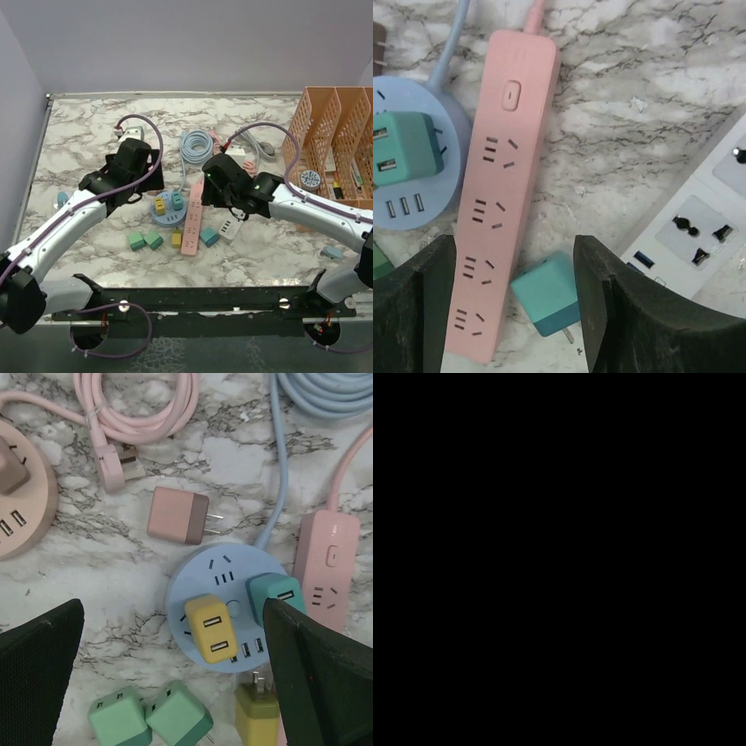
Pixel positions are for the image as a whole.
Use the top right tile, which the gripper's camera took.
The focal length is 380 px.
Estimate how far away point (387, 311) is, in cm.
7.8
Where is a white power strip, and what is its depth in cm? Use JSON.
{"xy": [728, 202], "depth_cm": 21.4}
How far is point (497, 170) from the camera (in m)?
0.247
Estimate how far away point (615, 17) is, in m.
0.239
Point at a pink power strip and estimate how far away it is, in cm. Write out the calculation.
Location: (496, 184)
Opposite edges: (467, 164), (535, 176)
Span in pixels = √((535 − 467)² + (176 − 164)²) = 69 px
Real span ≈ 4.6 cm
Distance from the camera = focal length × real span / span in pixels = 380 × 4.6 / 69 = 25.3 cm
